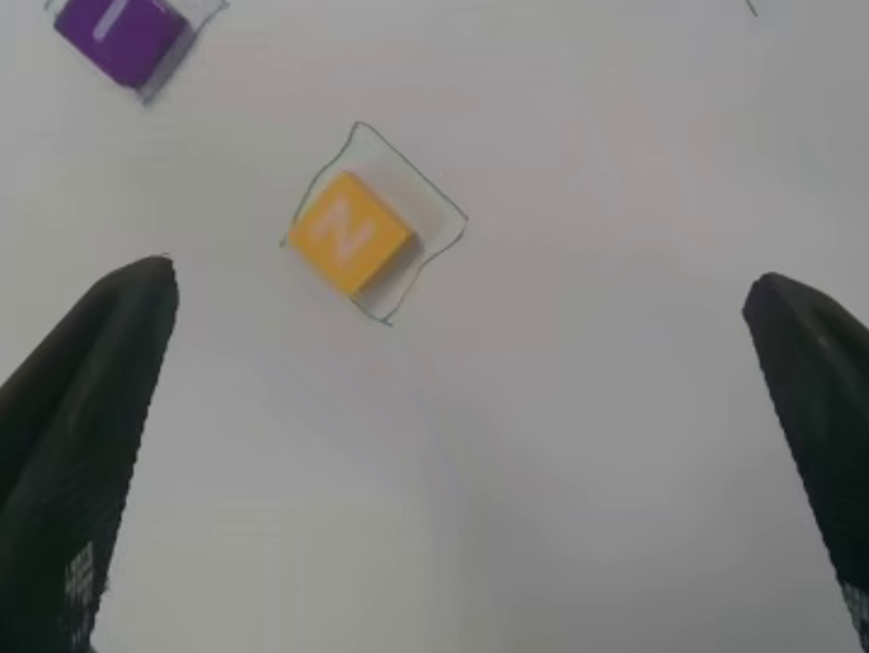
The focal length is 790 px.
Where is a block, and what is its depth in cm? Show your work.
Position in the image: (353, 234)
Edges: (314, 201), (382, 270)
Span in the image = √((382 - 314)² + (270 - 201)²) = 97 px
Real span ≈ 3.2 cm
Depth = focal length × real span / span in the image = 790 × 3.2 / 97 = 26.1 cm
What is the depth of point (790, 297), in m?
0.117
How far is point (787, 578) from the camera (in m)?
0.268
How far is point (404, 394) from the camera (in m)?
0.276
